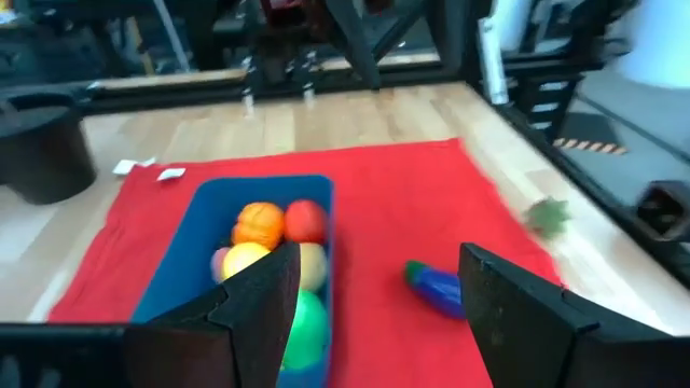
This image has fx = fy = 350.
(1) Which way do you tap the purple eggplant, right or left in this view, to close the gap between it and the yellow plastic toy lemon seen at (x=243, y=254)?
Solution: Left.
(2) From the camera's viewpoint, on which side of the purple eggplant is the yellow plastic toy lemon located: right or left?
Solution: Left.
